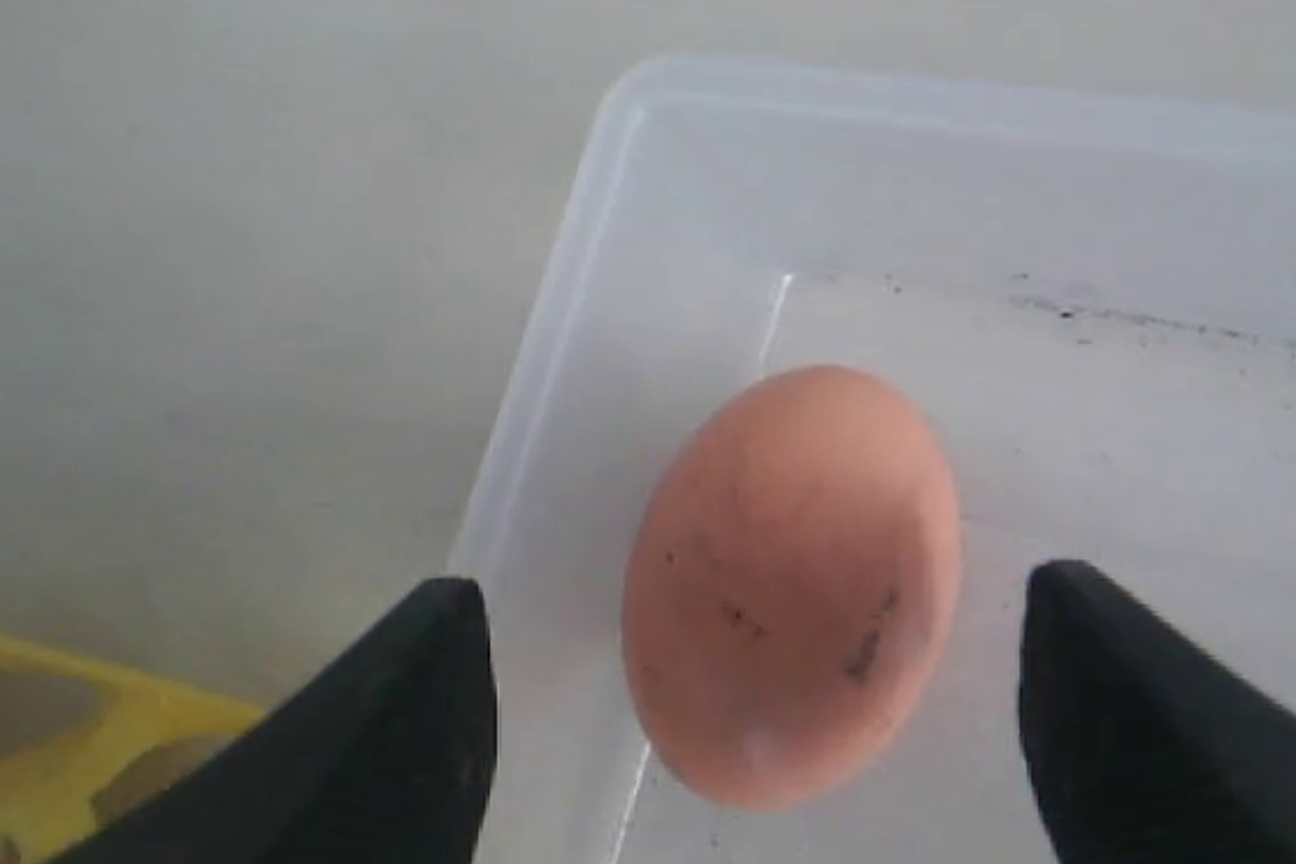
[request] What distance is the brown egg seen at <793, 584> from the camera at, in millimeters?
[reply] Approximately 137 millimeters.
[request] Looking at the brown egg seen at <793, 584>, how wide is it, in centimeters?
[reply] Approximately 4.2 centimeters.
